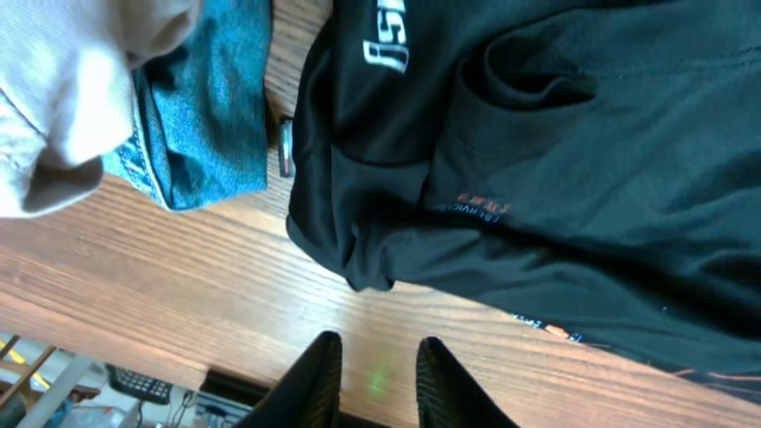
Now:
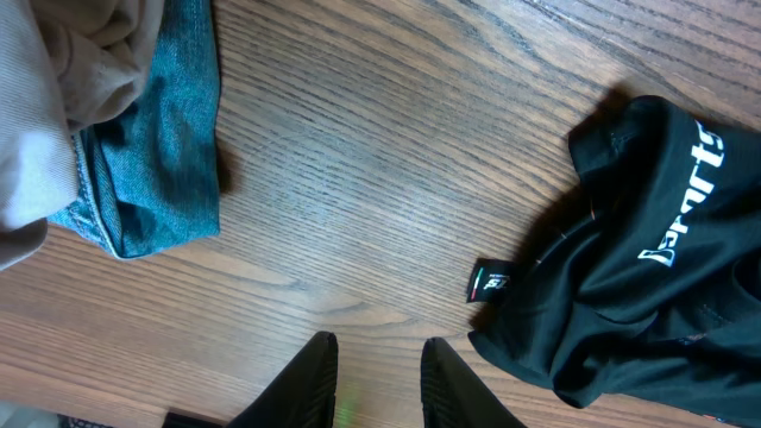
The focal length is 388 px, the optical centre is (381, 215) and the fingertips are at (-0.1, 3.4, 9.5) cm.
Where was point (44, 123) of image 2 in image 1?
[103, 38]
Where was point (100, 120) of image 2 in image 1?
[155, 54]
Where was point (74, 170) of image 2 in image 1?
[131, 101]
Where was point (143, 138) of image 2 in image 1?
[193, 83]
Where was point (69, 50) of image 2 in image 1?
out of view
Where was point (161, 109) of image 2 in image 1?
[212, 53]
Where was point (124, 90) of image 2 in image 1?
[179, 21]
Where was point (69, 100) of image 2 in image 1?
[127, 22]
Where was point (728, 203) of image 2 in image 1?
out of view
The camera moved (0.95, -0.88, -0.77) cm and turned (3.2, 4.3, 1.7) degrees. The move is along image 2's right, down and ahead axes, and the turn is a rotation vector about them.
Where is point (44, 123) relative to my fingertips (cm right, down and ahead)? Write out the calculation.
In image 1: (103, 38)
Lens distortion: small
Corrected for the turn = (103, 38) rotated by (-3.2, -4.3, -1.7) degrees = (59, 63)
Parallax in y = 63 - 123 = -60 px
Pixels from centre = 63 - 215 = -152 px
Depth = (focal length * move down - pixels from centre * move ahead) / parallax = (388 * (-0.88) - (-152) * (-0.77)) / (-60) = (-341.44 - 117.04) / (-60) = -458.48 / (-60) = 7.6 cm
Right of the camera = (x - centre x) * depth / focal length = (44 - 381) * 7.6 / 388 = -6.6 cm
Down from the camera = (y - centre y) * depth / focal length = (123 - 215) * 7.6 / 388 = -1.8 cm
Offset = (right, down, depth) - fingertips = (-6.6, -1.8, 7.6) - (-0.1, 3.4, 9.5) = (-6.5, -5.2, -1.9) cm
Between the fingers? no
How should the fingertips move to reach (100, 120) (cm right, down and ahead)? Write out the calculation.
In image 1: (155, 54)
Lens distortion: small
Corrected for the turn = (155, 54) rotated by (-3.2, -4.3, -1.7) degrees = (115, 79)
Parallax in y = 79 - 120 = -41 px
Pixels from centre = 79 - 215 = -136 px
Depth = (focal length * move down - pixels from centre * move ahead) / parallax = (388 * (-0.88) - (-136) * (-0.77)) / (-41) = (-341.44 - 104.72) / (-41) = -446.16 / (-41) = 10.9 cm
Right of the camera = (x - centre x) * depth / focal length = (100 - 381) * 10.9 / 388 = -7.9 cm
Down from the camera = (y - centre y) * depth / focal length = (120 - 215) * 10.9 / 388 = -2.7 cm
Offset = (right, down, depth) - fingertips = (-7.9, -2.7, 10.9) - (-0.1, 3.4, 9.5) = (-7.8, -6.1, 1.4) cm
Between the fingers? no
